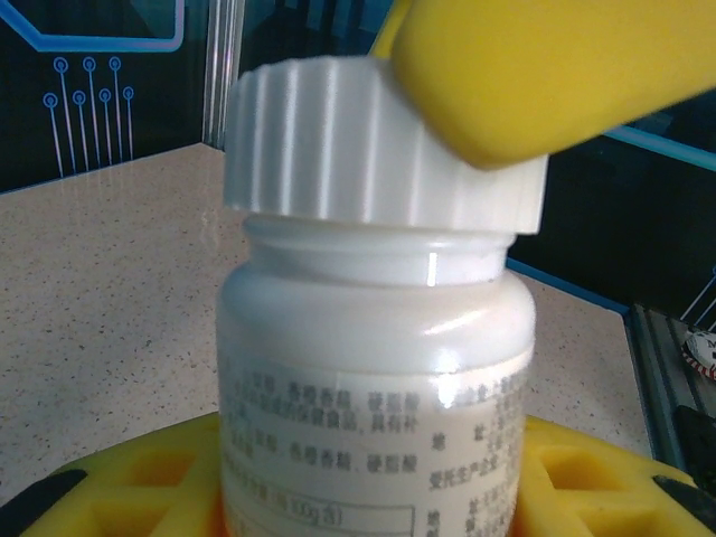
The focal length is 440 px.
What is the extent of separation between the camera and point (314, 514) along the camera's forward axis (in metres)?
0.05

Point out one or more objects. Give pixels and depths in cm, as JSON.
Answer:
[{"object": "white bottle", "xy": [375, 370], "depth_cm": 4.6}]

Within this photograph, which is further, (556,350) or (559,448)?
(556,350)

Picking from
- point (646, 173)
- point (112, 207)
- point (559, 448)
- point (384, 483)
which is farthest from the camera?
point (646, 173)

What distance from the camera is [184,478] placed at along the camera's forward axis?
0.06m

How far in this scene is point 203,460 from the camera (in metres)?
0.07

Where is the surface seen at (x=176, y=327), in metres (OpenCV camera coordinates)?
(-0.157, 0.051, 0.374)

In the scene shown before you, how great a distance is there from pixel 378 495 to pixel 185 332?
359 mm

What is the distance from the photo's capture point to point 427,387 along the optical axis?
1.85 inches

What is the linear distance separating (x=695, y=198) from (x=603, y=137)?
135 mm

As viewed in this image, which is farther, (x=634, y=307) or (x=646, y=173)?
(x=634, y=307)

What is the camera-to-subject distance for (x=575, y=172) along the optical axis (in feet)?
1.91

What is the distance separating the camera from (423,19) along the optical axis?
0.04 m

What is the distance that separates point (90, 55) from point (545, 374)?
64.7 centimetres

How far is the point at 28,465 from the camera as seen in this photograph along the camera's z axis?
0.26 meters

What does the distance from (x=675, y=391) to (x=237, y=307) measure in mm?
556

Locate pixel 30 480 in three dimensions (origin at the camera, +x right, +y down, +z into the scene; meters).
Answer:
(-0.189, 0.123, 0.249)

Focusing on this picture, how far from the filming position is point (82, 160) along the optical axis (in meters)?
0.58
